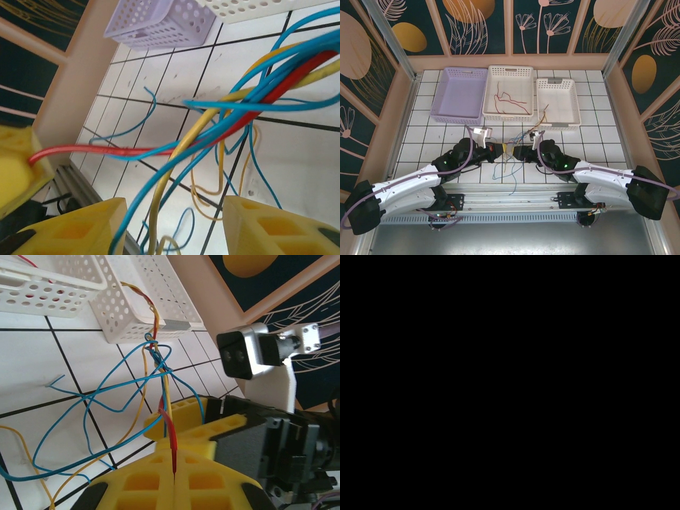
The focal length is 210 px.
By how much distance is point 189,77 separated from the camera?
0.325 metres

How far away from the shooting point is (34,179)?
9.1 centimetres

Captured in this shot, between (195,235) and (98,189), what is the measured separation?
25.4 centimetres

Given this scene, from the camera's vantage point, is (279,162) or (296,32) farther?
(296,32)

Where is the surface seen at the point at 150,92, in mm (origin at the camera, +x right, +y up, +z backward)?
(-35, 66, -396)

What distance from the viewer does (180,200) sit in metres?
0.256

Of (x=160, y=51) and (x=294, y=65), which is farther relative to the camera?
(x=160, y=51)

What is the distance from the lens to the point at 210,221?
0.217 meters

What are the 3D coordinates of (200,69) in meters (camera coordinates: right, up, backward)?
(0.045, 0.085, -0.313)

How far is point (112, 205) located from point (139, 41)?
389mm

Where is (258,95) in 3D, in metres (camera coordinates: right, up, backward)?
(0.029, 0.010, -0.069)

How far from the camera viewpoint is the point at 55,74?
0.617 metres

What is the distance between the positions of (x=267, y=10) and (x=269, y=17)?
10 mm

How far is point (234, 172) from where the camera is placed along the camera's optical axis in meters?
0.216

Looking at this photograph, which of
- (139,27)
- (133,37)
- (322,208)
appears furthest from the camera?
(133,37)

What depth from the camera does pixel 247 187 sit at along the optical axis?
0.201 metres

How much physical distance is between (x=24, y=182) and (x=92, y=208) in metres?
0.035

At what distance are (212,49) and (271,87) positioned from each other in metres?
0.264

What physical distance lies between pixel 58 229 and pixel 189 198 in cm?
19.5

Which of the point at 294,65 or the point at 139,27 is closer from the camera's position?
the point at 294,65

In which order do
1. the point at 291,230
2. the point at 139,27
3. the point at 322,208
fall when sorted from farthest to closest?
the point at 139,27, the point at 322,208, the point at 291,230

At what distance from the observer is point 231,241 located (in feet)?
0.263

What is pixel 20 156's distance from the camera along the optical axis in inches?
3.52
